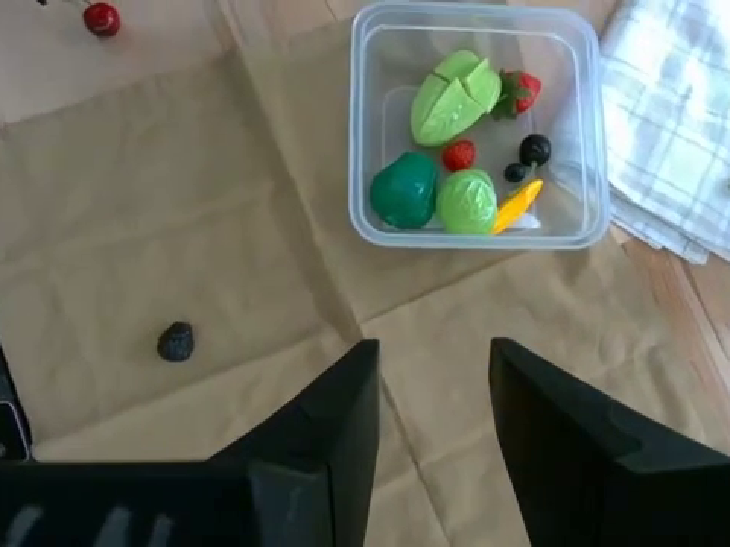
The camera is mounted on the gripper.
Query: To set a cup down as far from the small dark round berry at (534, 146) as possible, which side of the image should it go on, right or left?
Result: left
Query: If this image were projected onto a see-through screen, is the white checked cloth at (724, 69) on the left or right for viewers on the projector's side?
Result: right
